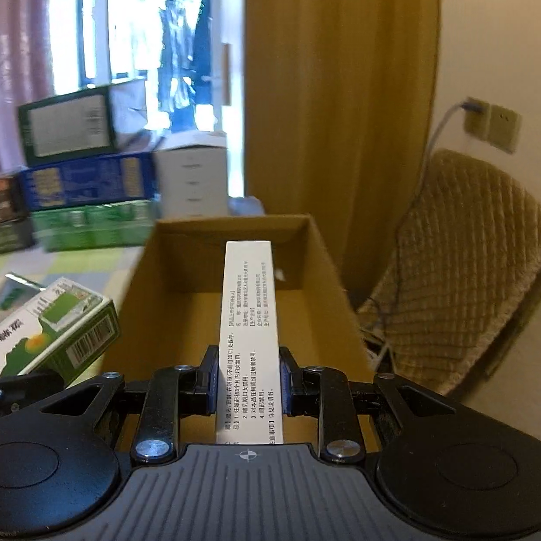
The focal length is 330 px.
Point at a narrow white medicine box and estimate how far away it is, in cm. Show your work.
Location: (248, 323)
Edges: (219, 342), (278, 342)
Size in pixels = 278 − 219 = 59 px
Real size ≈ 2.3 cm
Distance = focal length × real size / size in pixels = 330 × 2.3 / 59 = 12.9 cm
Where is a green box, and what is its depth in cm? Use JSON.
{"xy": [35, 336], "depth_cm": 15.0}
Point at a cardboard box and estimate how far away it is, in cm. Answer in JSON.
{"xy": [178, 275], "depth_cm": 46.9}
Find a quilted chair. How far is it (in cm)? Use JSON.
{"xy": [461, 271], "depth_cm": 57.3}
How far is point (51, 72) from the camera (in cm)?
107.6
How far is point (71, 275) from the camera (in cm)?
52.9
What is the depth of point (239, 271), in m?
0.15
